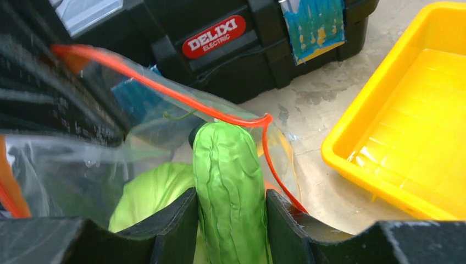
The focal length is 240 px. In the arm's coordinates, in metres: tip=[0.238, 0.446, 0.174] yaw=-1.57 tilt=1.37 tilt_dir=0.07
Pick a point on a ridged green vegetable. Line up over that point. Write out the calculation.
Ridged green vegetable: at (228, 180)
Where the gripper would land: (233, 193)
Error right in the image ≈ 0.007 m (measured in the arm's xy plane; from this camera angle, the point appears left of the landing spot)
Error up in the image ≈ -0.003 m
Image right, in the arm's axes = (cos(yaw), sin(yaw)) = (cos(-1.57), sin(-1.57)) = (0.001, -1.000)
Image up, in the arm's axes = (-sin(yaw), cos(yaw)) = (1.000, 0.001)
Move = error right × image right + error up × image up = 0.007 × (0.001, -1.000) + (-0.003) × (1.000, 0.001) = (-0.003, -0.007) m
Goal = tip + move = (0.238, 0.446) + (-0.003, -0.007) = (0.235, 0.439) m
Length of the move = √((-0.003)² + (-0.007)²) = 0.008 m
Lined up already (within 0.02 m)? 0.008 < 0.02, so yes
